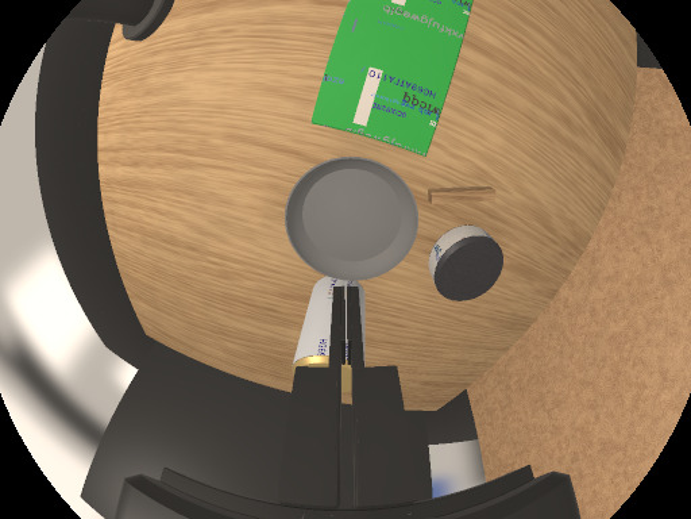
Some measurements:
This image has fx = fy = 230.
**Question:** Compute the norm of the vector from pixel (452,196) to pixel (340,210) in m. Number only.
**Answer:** 0.11

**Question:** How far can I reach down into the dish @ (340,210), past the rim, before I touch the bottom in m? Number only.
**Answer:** 0.02

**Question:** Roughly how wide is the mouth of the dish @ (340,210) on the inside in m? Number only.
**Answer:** 0.13

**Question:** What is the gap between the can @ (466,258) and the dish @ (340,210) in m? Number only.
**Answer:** 0.03

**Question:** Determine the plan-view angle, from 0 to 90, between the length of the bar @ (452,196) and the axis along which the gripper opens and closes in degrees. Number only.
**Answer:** 9

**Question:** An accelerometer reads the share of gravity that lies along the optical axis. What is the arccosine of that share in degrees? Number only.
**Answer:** 32

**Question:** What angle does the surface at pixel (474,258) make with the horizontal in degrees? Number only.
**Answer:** 0

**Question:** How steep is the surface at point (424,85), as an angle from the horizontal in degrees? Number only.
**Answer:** 0

